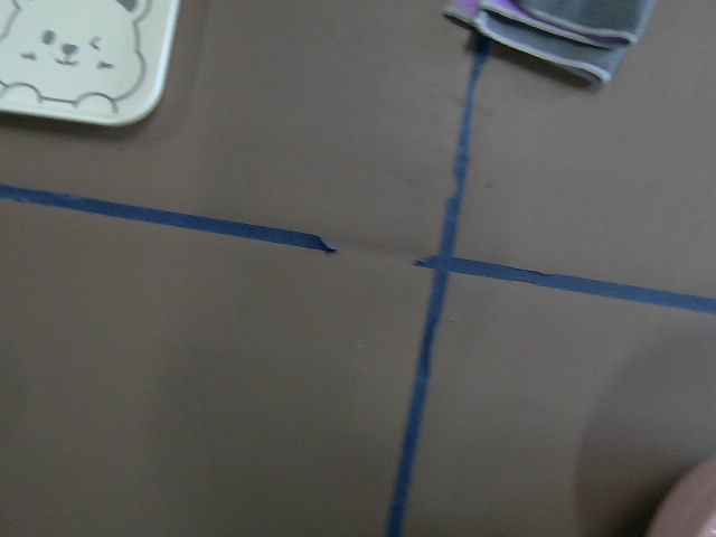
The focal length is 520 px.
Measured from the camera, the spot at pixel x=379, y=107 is 0.36 m away.
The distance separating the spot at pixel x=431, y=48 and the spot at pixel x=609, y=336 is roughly 0.23 m.
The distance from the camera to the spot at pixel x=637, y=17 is 0.34 m.
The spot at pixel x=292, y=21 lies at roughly 0.36 m from the camera.
